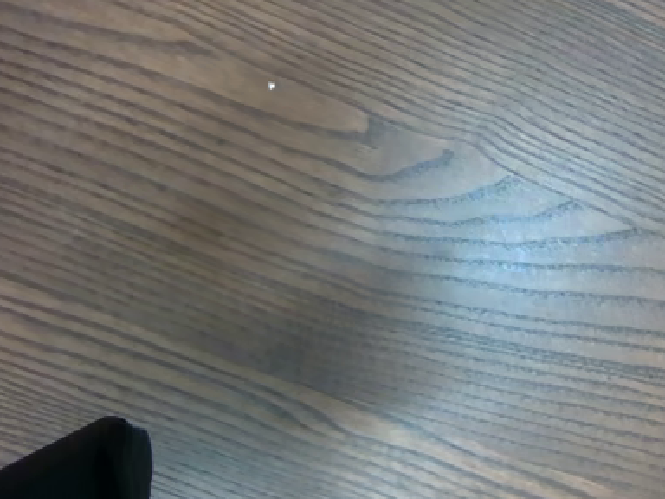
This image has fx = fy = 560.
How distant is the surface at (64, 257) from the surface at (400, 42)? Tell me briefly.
About 17.2 cm apart.

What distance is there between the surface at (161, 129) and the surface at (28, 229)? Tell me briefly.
Somewhere around 7.0 cm.

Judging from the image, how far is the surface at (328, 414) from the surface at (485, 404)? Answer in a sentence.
The distance is about 7.2 cm.

